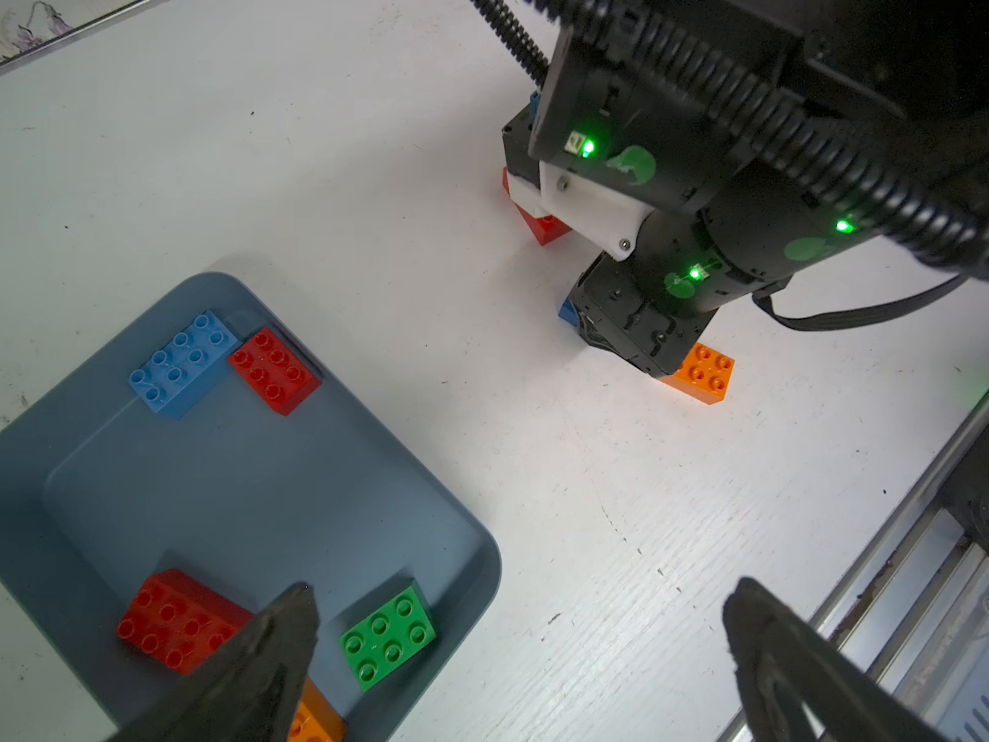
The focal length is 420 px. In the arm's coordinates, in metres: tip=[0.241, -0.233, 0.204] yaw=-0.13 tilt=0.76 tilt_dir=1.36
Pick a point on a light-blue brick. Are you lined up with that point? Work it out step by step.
Light-blue brick: pixel (182, 362)
Where the gripper would land if it went straight down: (503, 533)
Gap right in the image ≈ -0.214 m
Gap up in the image ≈ 0.103 m
Image right, in the arm's axes = (cos(yaw), sin(yaw)) = (cos(-0.13), sin(-0.13)) = (0.992, -0.130)
Image up, in the arm's axes = (-sin(yaw), cos(yaw)) = (0.130, 0.992)
Move = gap right × image right + gap up × image up = -0.214 × (0.992, -0.130) + 0.103 × (0.130, 0.992) = (-0.199, 0.130) m
New position = tip + move = (0.241, -0.233) + (-0.199, 0.130) = (0.042, -0.103) m
Length of the move = √((-0.199)² + 0.130²) = 0.238 m
Lined up (within 0.02 m)? 0.238 ≥ 0.02, so no
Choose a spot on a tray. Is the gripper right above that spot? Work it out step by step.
Tray: pixel (246, 488)
Where the gripper would land if it went straight down: (503, 533)
Gap right in the image ≈ -0.171 m
Gap up in the image ≈ 0.028 m
Image right, in the arm's axes = (cos(yaw), sin(yaw)) = (cos(-0.13), sin(-0.13)) = (0.992, -0.130)
Image up, in the arm's axes = (-sin(yaw), cos(yaw)) = (0.130, 0.992)
Move = gap right × image right + gap up × image up = -0.171 × (0.992, -0.130) + 0.028 × (0.130, 0.992) = (-0.166, 0.050) m
New position = tip + move = (0.241, -0.233) + (-0.166, 0.050) = (0.075, -0.183) m
Length of the move = √((-0.166)² + 0.050²) = 0.173 m
Lined up (within 0.02 m)? 0.173 ≥ 0.02, so no
